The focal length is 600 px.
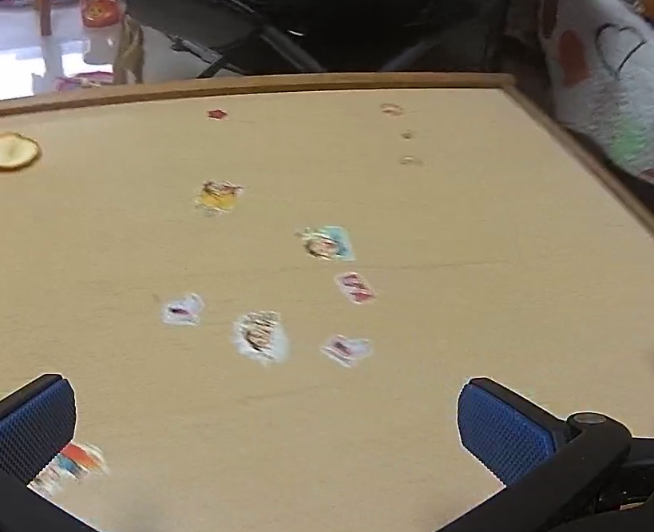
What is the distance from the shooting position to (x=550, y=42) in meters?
1.28

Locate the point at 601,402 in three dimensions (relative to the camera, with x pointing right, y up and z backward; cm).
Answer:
(15.1, -7.5, -29.8)

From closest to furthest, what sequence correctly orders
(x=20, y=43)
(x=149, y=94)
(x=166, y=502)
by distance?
1. (x=166, y=502)
2. (x=149, y=94)
3. (x=20, y=43)

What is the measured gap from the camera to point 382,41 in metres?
0.90

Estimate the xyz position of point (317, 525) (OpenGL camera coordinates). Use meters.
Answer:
(-0.002, -0.107, -0.232)

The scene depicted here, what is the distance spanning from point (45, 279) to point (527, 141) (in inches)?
16.04

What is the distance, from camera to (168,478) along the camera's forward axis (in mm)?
238

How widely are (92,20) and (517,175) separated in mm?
1907

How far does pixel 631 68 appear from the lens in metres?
1.05

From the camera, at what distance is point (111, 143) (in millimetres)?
421

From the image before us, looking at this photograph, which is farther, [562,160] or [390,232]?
[562,160]

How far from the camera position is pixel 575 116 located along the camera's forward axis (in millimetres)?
1230

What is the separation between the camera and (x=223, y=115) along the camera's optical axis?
1.536 feet

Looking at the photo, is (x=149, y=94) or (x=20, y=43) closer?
(x=149, y=94)

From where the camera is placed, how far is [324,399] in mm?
281

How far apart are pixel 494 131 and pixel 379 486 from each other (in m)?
0.36

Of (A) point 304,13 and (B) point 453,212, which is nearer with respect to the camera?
(B) point 453,212

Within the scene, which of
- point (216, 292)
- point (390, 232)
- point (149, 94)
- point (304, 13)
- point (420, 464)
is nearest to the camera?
point (420, 464)

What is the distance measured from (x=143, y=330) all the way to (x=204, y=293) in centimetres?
4.2

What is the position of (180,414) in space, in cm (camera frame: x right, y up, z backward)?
(-6.6, -6.9, -26.3)

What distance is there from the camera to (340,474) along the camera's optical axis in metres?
0.25

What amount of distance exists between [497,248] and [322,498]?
214 millimetres
